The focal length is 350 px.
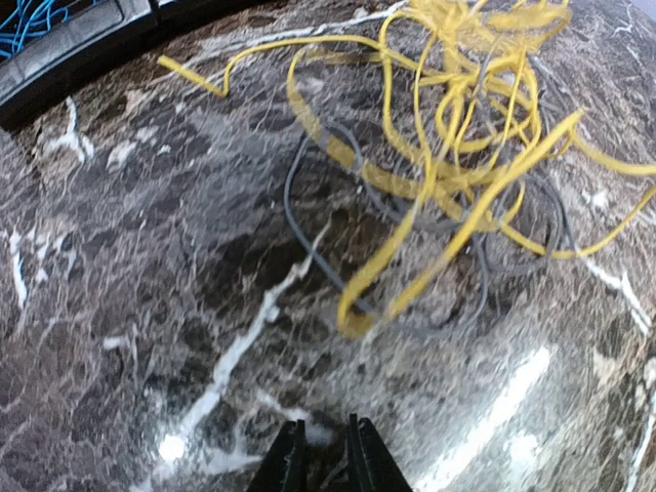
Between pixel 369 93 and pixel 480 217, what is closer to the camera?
pixel 480 217

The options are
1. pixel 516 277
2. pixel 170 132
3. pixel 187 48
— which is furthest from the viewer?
pixel 187 48

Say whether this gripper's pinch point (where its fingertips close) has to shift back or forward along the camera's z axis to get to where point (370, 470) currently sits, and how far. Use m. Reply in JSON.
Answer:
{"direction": "back", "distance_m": 0.028}

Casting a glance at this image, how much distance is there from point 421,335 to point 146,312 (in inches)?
3.70

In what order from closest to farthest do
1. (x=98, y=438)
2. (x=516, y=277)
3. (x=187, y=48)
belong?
(x=98, y=438), (x=516, y=277), (x=187, y=48)

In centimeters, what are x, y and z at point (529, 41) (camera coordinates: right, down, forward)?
(14.1, -13.8, 17.9)

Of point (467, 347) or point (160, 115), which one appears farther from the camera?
point (160, 115)

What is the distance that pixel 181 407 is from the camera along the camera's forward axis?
0.326ft

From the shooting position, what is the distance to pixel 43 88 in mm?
125

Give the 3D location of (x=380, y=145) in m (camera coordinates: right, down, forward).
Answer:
(0.025, -0.042, 0.138)

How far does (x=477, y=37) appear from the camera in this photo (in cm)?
17.5

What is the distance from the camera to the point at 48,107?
152 mm

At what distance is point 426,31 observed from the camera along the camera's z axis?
0.17m

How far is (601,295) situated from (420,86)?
0.413 feet

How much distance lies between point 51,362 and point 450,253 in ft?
0.51

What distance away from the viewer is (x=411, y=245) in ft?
0.40

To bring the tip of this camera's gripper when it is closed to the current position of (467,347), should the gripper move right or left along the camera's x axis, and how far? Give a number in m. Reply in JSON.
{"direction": "right", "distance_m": 0.047}

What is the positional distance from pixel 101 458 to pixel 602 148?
0.27 m

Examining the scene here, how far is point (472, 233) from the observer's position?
0.12 m

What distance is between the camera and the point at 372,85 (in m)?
0.15

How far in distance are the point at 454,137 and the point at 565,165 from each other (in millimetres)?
61

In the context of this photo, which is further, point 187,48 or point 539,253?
point 187,48

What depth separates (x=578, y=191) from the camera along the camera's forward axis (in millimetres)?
133

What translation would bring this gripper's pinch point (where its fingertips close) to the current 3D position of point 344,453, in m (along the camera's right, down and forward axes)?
(0.005, 0.009, 0.003)

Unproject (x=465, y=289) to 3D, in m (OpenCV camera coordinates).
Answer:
(0.051, 0.015, 0.115)

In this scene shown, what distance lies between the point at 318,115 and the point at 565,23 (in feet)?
0.81

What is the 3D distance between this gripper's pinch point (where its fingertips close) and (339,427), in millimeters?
7
